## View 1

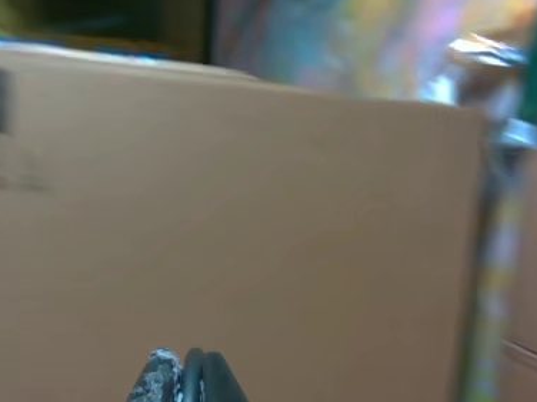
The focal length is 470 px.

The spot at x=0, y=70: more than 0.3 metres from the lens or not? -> Yep.
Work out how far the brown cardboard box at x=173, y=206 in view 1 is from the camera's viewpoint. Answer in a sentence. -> The camera sees the brown cardboard box at x=173, y=206 in view 1 at a depth of 0.492 metres.
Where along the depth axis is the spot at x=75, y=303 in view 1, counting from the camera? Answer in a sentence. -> The spot at x=75, y=303 in view 1 has a depth from the camera of 0.470 metres.
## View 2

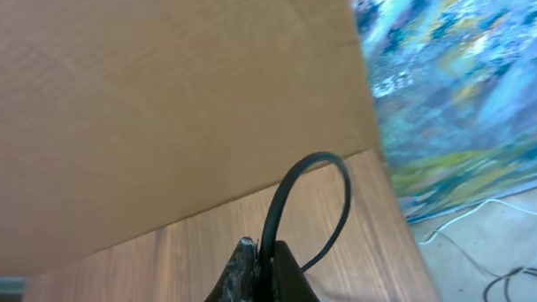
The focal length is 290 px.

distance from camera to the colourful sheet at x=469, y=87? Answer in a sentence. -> From the lens, the colourful sheet at x=469, y=87 is about 0.374 metres away.
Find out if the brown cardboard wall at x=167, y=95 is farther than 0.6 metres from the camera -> Nope.
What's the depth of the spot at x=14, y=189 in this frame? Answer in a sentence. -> Judging by eye, the spot at x=14, y=189 is 0.330 metres from the camera.
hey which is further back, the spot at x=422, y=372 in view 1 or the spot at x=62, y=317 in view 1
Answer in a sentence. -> When the spot at x=422, y=372 in view 1 and the spot at x=62, y=317 in view 1 are compared by camera distance, the farther is the spot at x=422, y=372 in view 1.
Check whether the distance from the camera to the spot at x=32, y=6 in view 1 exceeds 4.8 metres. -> Nope.
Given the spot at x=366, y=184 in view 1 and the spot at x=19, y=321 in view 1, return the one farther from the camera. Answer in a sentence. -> When the spot at x=366, y=184 in view 1 and the spot at x=19, y=321 in view 1 are compared by camera distance, the farther is the spot at x=366, y=184 in view 1.
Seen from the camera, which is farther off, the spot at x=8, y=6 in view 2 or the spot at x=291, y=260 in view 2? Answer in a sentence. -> Between the spot at x=8, y=6 in view 2 and the spot at x=291, y=260 in view 2, the one lying at greater depth is the spot at x=8, y=6 in view 2.
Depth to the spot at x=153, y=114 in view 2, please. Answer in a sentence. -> The spot at x=153, y=114 in view 2 has a depth from the camera of 0.274 metres.
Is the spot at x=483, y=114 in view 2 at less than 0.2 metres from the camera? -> Nope.
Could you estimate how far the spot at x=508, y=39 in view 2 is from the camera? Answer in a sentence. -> The distance between the camera and the spot at x=508, y=39 in view 2 comes out to 0.310 metres.
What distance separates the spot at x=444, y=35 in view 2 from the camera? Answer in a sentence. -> The camera sees the spot at x=444, y=35 in view 2 at a depth of 0.285 metres.
